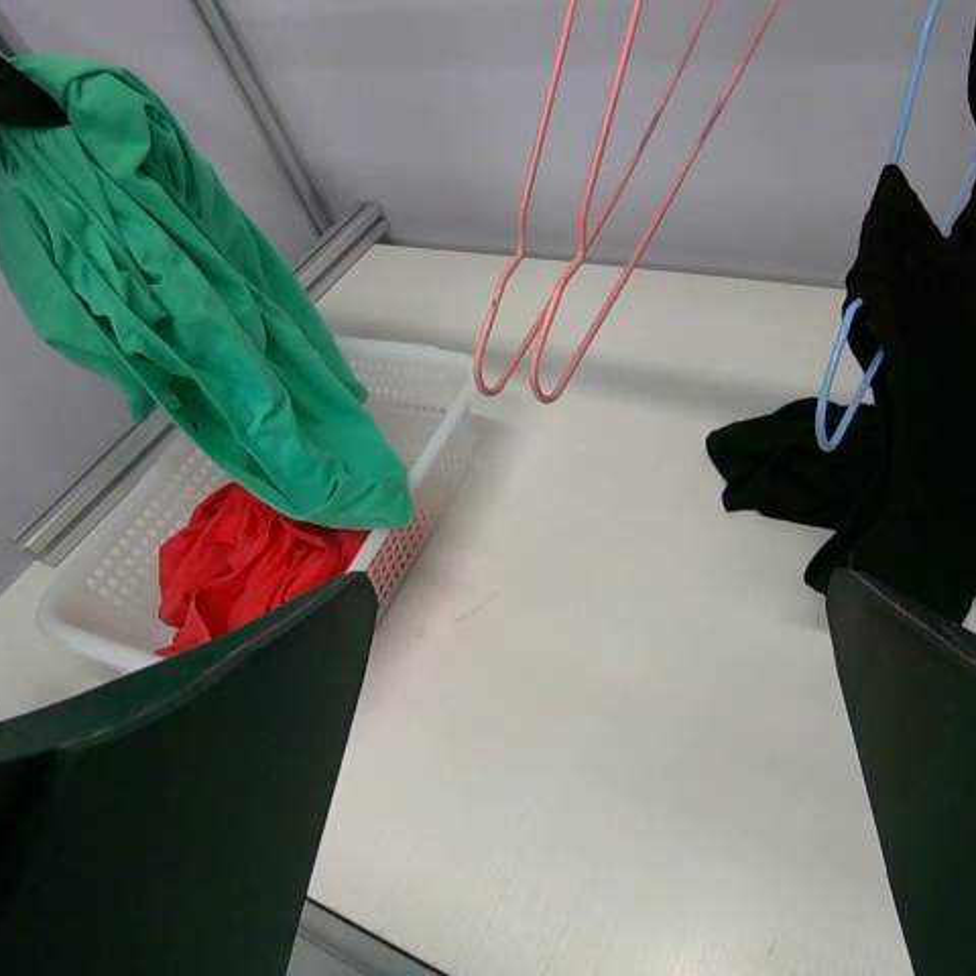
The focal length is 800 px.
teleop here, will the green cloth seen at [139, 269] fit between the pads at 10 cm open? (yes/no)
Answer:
no
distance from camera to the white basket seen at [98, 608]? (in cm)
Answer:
around 65.2 cm
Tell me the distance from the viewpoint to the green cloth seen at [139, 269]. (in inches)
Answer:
around 20.4 in
